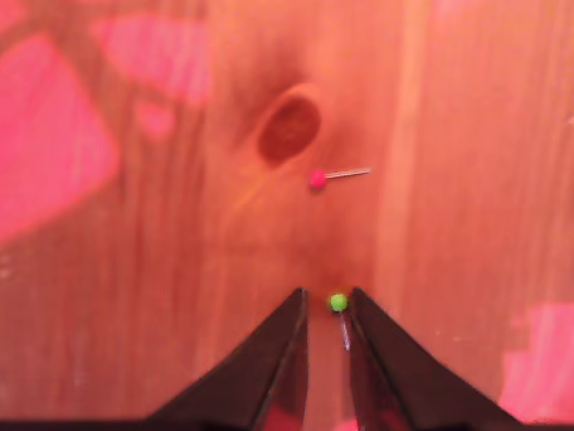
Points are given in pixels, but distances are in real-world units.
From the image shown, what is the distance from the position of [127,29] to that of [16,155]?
1.42 inches

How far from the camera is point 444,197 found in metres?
0.13

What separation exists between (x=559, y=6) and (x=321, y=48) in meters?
0.05

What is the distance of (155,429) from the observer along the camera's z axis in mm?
59

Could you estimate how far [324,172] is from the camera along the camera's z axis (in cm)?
12.7

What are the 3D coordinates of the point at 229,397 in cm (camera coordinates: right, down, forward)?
(-0.8, 2.7, 8.6)

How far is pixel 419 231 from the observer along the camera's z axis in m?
0.13

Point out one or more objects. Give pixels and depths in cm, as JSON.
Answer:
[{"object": "green-headed pin", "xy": [339, 304], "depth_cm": 13.3}, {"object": "pink-headed pin", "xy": [320, 180], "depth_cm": 12.8}, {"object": "dark knot", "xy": [288, 127], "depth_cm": 12.5}]

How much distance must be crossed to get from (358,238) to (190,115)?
4.7 centimetres

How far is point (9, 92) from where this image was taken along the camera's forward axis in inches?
4.83

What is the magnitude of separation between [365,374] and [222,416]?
0.118 ft

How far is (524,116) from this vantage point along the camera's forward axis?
0.12 metres

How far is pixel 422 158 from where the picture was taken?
0.13 metres

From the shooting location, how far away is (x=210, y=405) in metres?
0.08

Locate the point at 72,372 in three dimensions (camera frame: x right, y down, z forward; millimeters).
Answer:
(-49, 36, 138)
